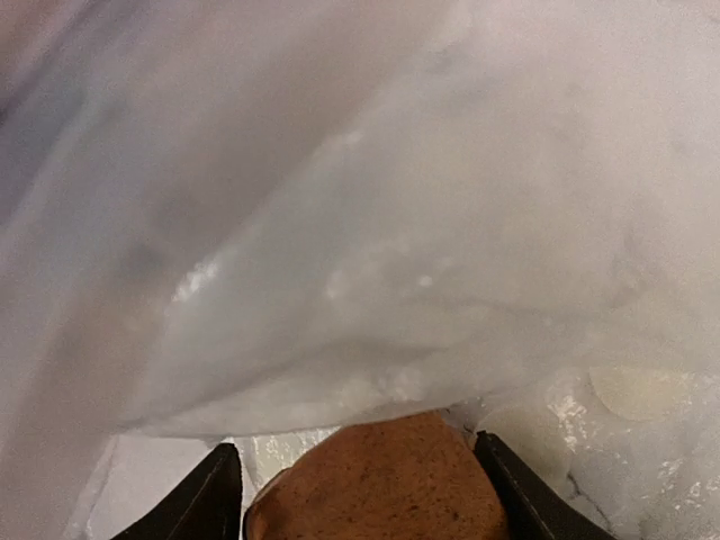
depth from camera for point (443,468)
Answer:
7.7 centimeters
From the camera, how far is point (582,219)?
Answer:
9.0 centimeters
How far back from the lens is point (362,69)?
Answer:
15.1 centimeters
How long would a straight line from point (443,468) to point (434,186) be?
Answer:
8.3 centimeters
